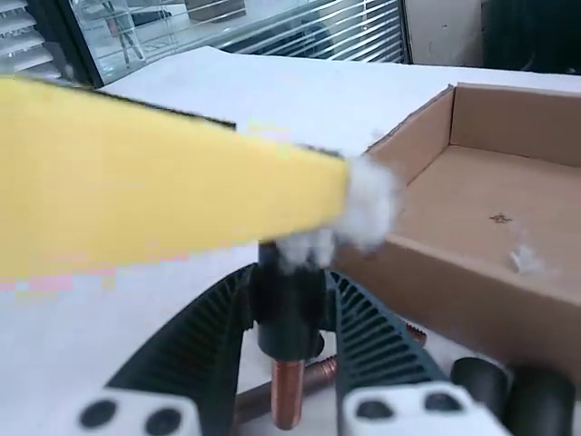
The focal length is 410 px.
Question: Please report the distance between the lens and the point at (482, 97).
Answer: 269mm

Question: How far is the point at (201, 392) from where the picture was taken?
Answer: 82mm

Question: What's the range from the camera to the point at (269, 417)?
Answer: 148mm

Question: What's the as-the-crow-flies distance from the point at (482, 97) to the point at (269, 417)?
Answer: 234mm

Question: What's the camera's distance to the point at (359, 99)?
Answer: 393mm

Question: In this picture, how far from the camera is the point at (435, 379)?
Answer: 83mm

